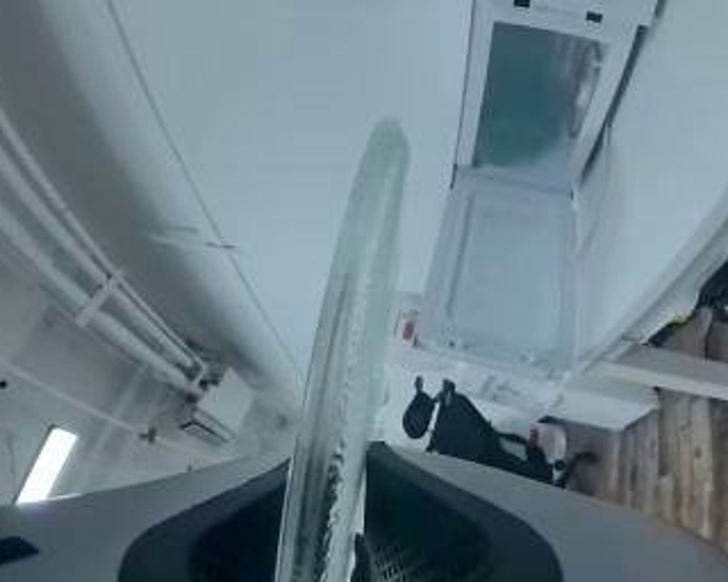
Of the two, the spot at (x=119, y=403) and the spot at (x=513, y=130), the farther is the spot at (x=119, y=403).
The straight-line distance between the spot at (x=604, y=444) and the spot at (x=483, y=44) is 1.88 meters.
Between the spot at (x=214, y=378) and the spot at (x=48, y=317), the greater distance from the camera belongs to the spot at (x=214, y=378).
